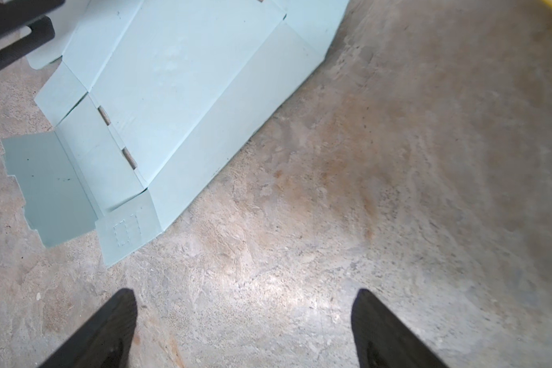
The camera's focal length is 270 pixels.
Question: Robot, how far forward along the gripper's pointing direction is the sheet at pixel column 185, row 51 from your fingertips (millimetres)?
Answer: 136 mm from the fingertips.

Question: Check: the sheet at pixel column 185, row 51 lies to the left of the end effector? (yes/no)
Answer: Yes.

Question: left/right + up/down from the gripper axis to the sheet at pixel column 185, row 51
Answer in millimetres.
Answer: The gripper should go 35 mm to the left and 61 mm up.

